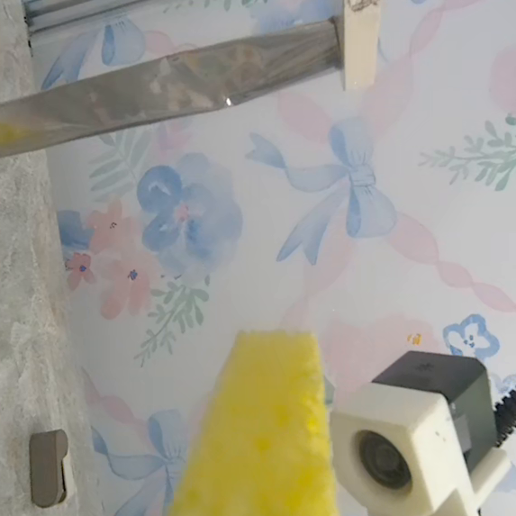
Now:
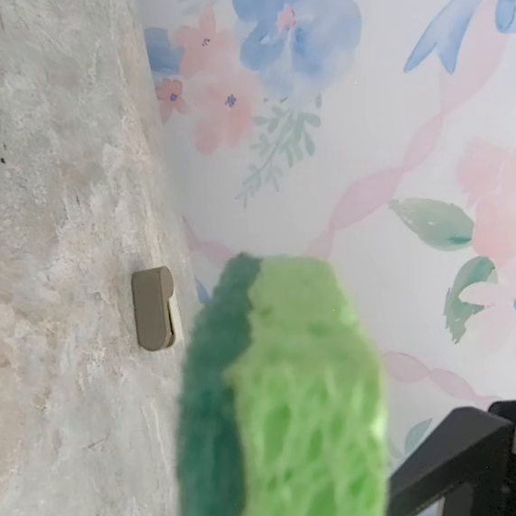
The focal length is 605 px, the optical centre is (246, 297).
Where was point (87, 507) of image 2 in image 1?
out of view
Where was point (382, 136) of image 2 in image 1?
[259, 312]
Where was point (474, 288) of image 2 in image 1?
hidden
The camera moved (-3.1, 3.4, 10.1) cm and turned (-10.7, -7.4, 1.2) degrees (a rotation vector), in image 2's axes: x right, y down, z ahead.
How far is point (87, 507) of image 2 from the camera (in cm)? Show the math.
Same point in image 1: out of view, so can't triangulate
Depth ≈ 40.4 cm
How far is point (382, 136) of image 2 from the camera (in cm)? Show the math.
Same point in image 1: (259, 312)
Lens distortion: small, but non-square pixels can throw off triangulation
Depth ≈ 63.9 cm
